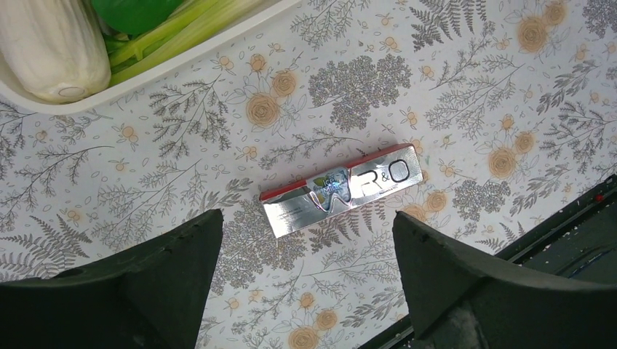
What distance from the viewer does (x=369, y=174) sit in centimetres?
35.7

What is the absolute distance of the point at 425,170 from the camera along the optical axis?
16.13 inches

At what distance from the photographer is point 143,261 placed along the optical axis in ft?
0.28

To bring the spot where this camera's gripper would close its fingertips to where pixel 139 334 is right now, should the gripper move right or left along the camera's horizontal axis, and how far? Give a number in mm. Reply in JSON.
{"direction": "left", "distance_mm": 41}

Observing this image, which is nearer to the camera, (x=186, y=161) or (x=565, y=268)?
(x=186, y=161)

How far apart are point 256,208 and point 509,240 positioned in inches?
13.94

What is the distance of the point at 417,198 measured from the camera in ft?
1.35

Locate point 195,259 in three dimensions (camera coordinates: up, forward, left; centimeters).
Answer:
(-3.0, 11.5, 4.2)

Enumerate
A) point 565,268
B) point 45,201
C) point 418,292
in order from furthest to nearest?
point 565,268
point 45,201
point 418,292

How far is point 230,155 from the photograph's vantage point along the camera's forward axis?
377mm

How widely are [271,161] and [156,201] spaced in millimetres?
144

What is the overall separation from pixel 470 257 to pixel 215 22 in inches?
13.44

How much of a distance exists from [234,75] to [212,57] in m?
0.03

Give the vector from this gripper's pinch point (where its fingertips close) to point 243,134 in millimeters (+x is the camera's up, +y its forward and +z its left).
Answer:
(70, 227, 78)

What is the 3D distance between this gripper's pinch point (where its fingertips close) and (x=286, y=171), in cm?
24.1

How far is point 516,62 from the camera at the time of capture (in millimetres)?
409

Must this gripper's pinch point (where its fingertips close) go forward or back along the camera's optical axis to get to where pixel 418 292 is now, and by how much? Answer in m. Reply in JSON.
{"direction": "back", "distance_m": 0.035}

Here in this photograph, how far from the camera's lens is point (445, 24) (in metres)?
0.39

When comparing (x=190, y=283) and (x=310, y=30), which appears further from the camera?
(x=310, y=30)

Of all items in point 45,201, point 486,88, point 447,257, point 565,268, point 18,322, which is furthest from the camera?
point 565,268

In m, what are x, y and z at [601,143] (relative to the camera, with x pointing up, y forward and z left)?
(0.048, 0.437, -0.412)

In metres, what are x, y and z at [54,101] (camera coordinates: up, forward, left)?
(0.070, 0.284, 0.235)

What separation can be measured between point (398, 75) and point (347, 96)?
0.07 metres

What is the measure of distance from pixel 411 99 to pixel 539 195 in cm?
23.2

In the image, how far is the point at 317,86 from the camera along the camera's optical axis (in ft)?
1.25

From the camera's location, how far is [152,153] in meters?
0.37

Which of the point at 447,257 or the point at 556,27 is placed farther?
the point at 556,27
